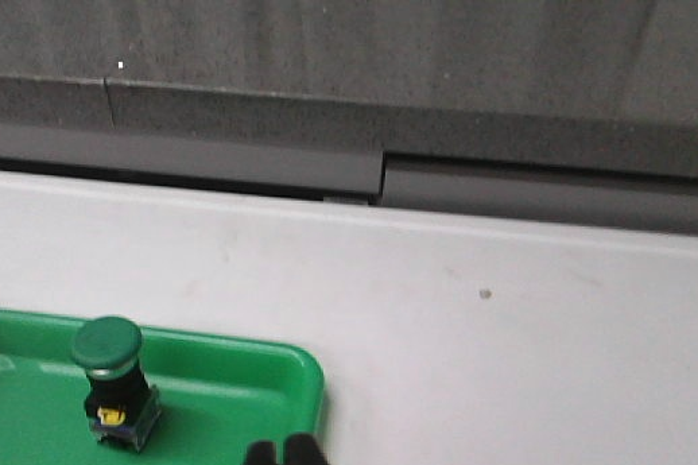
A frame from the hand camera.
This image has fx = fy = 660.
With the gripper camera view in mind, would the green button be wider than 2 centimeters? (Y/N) Y
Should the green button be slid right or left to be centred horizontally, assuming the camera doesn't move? right
